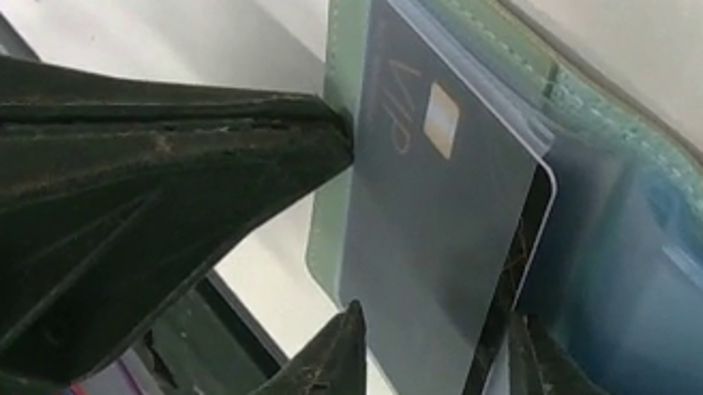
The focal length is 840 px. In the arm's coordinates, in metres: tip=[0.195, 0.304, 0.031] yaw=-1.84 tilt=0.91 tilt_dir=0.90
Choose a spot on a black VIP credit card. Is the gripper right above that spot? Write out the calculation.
Black VIP credit card: pixel (453, 196)
Going straight down, the gripper lands at: (478, 310)
Error right in the image ≈ -0.007 m
Error up in the image ≈ 0.020 m
Image right, in the arm's axes = (cos(yaw), sin(yaw)) = (cos(-1.84), sin(-1.84)) = (-0.266, -0.964)
Image up, in the arm's axes = (-sin(yaw), cos(yaw)) = (0.964, -0.266)
Move = error right * image right + error up * image up = -0.007 * (-0.266, -0.964) + 0.020 * (0.964, -0.266) = (0.021, 0.001) m
New position = tip + move = (0.195, 0.304) + (0.021, 0.001) = (0.216, 0.305) m
Distance to move = sqrt(0.021^2 + 0.001^2) = 0.021 m
Lined up (within 0.02 m)? 0.021 >= 0.02, so no
